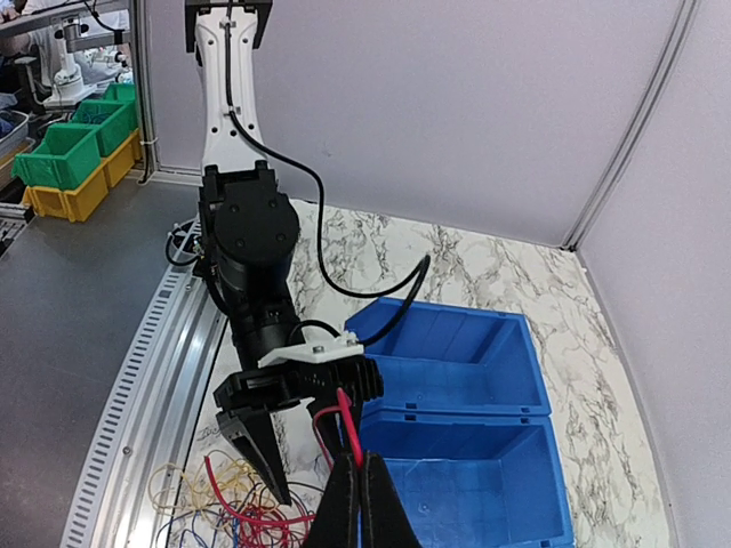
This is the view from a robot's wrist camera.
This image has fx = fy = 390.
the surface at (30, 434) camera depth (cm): 35.9
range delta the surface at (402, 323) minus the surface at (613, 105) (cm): -15.4
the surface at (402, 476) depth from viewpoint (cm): 43.0
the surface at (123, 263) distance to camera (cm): 59.6
